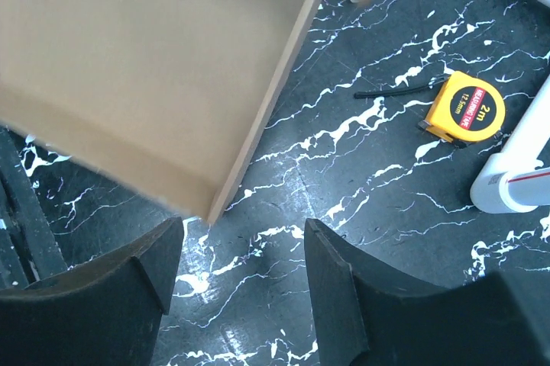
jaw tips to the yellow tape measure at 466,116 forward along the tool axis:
14.4 cm
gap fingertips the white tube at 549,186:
20.5 cm
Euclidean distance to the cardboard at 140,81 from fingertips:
16.1 cm
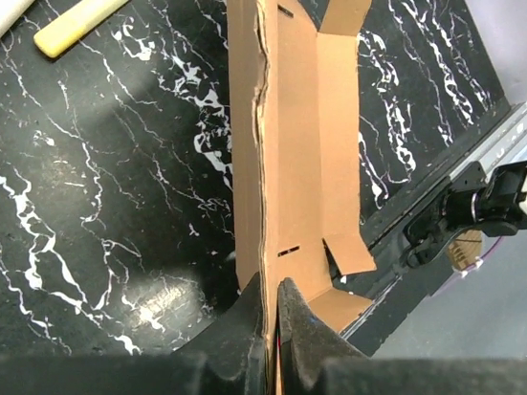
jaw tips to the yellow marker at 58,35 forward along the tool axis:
30.6 cm
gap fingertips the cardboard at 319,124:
35.2 cm
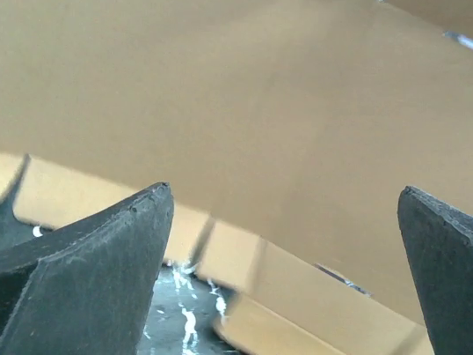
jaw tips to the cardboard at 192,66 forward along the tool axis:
19.7 cm
